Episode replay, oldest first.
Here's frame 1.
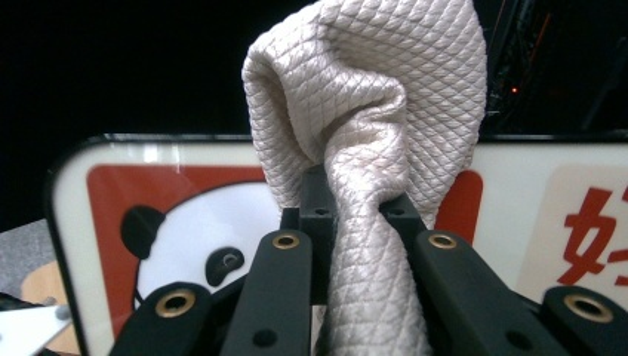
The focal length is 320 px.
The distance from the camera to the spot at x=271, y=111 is 8.8 cm.
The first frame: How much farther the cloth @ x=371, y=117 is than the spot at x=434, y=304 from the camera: 2.4 cm.
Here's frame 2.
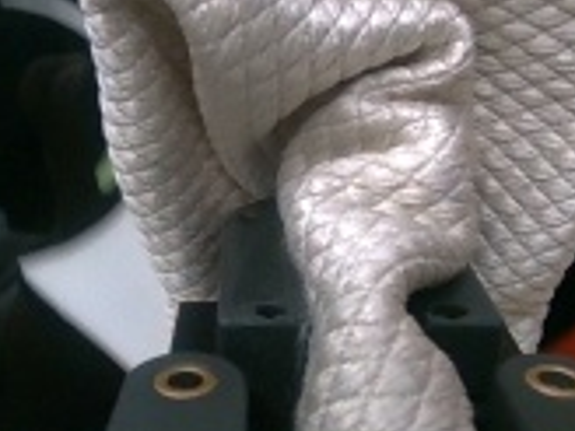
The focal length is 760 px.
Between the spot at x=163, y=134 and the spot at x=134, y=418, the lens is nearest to the spot at x=134, y=418.
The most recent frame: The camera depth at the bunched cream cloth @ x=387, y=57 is 8.6 cm.
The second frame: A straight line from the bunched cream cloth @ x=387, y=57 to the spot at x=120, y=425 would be 4.9 cm long.
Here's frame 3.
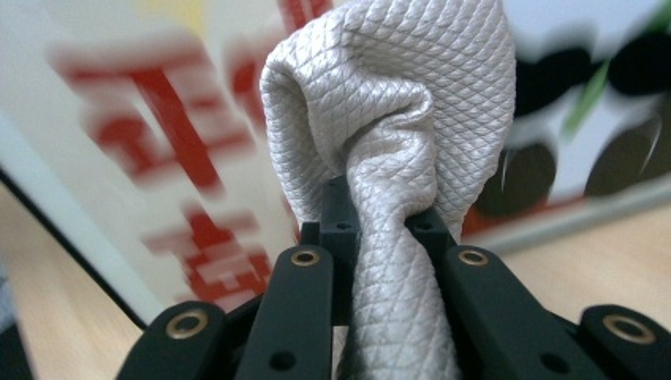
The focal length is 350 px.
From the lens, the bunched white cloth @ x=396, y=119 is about 8.6 cm away.
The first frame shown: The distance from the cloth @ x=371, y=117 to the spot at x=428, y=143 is 2.1 cm.
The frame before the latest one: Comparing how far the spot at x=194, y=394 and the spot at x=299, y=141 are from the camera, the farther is the spot at x=299, y=141.
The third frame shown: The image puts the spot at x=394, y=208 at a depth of 8.2 cm.
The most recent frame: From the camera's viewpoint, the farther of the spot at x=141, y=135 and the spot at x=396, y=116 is the spot at x=141, y=135.
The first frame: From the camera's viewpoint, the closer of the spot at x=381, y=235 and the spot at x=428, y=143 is the spot at x=381, y=235.
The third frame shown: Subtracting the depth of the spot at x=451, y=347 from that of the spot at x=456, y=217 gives 4.4 cm.
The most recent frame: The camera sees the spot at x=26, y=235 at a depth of 22.9 cm.
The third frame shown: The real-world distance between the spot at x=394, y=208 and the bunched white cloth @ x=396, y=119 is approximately 2.2 cm.
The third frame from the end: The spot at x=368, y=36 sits 7.8 cm from the camera.
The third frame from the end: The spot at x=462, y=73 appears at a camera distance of 8.5 cm.
